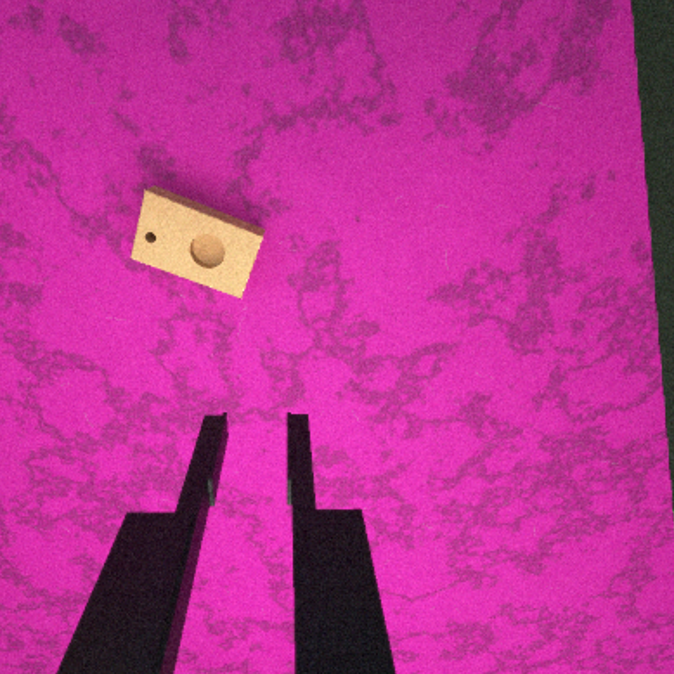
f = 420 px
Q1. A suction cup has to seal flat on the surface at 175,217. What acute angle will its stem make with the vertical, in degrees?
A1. 0

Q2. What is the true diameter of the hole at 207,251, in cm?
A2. 2.0

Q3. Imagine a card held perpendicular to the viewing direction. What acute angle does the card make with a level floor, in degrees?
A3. 27

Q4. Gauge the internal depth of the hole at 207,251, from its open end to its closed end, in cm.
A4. 0.8

